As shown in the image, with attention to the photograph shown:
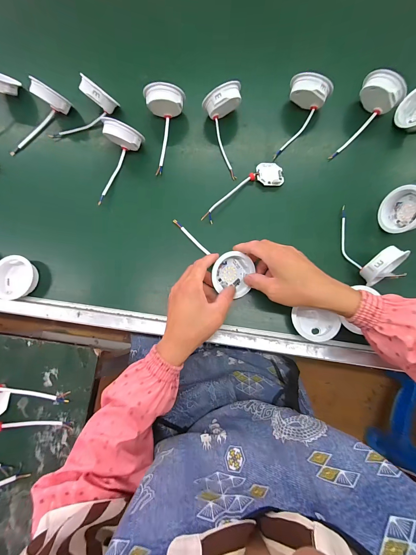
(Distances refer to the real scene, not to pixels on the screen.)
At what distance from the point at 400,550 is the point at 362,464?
0.061m

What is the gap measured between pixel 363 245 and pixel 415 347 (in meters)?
0.209

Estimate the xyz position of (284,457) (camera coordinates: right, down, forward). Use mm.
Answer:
(73, 173, 240)

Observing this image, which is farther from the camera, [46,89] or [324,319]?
[46,89]

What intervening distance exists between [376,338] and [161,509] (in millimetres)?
281

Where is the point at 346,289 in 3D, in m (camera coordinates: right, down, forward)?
(0.163, 0.015, 0.294)

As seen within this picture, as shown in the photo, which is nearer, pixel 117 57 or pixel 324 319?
pixel 324 319

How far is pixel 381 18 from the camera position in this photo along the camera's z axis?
4.318ft

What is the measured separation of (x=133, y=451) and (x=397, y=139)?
0.664 metres

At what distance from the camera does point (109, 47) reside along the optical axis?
2.927 ft

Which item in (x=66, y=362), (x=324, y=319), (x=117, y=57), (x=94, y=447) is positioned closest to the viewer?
(x=94, y=447)

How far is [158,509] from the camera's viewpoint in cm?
21.5

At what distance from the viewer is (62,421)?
1.361ft

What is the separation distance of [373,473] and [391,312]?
0.503 feet

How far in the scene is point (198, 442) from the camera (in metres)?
0.289

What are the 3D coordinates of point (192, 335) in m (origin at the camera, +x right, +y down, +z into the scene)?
(-0.019, 0.073, 0.318)

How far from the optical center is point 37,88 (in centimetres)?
43.6

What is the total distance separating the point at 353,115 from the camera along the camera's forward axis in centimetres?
47.4

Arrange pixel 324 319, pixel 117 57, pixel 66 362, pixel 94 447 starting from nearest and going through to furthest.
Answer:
pixel 94 447 < pixel 324 319 < pixel 66 362 < pixel 117 57

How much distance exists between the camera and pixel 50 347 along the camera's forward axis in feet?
1.426

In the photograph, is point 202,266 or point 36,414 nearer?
point 202,266

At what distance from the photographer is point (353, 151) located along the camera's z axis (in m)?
0.449

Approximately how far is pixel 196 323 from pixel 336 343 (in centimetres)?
23.1
